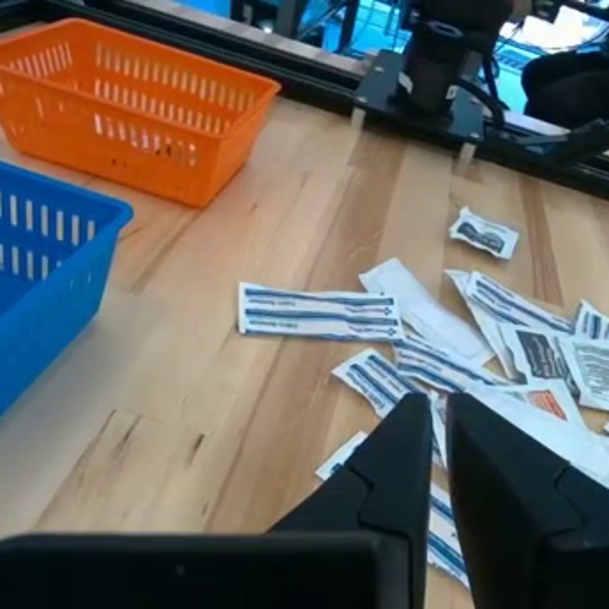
Measure longest side of the blue-striped packet at <308, 315>. Round it.
9 cm
If you stretched a string from the blue-striped packet at <308, 315> straight to the orange tray at <85, 71>, how long would it be? Round it.
27 cm
